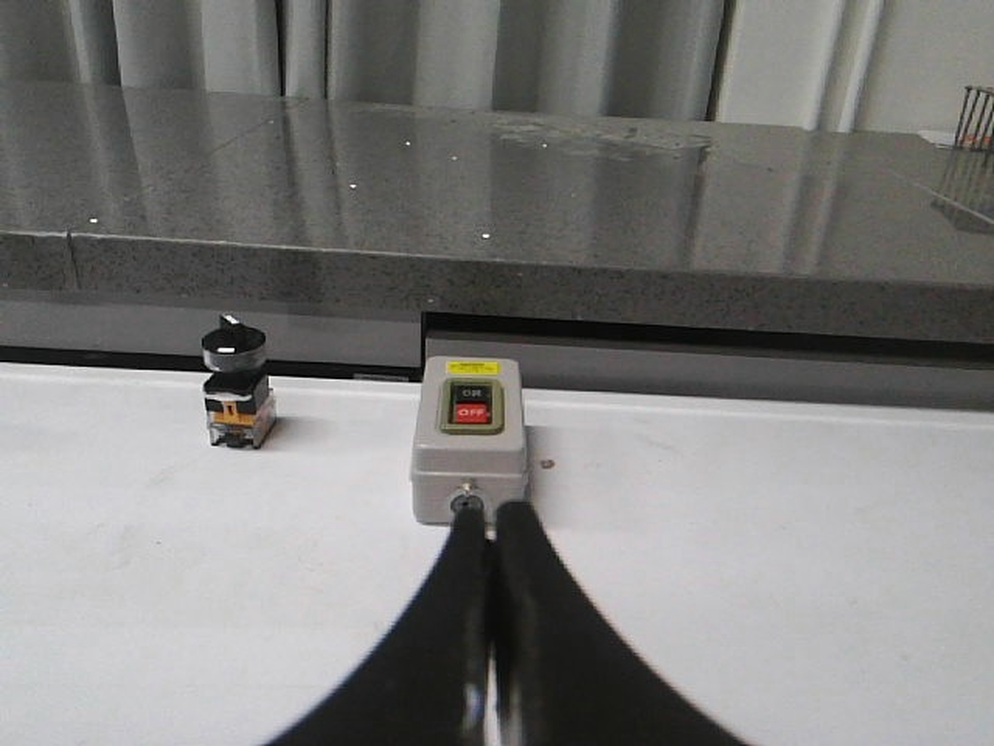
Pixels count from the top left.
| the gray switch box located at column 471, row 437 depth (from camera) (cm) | 38.6 |
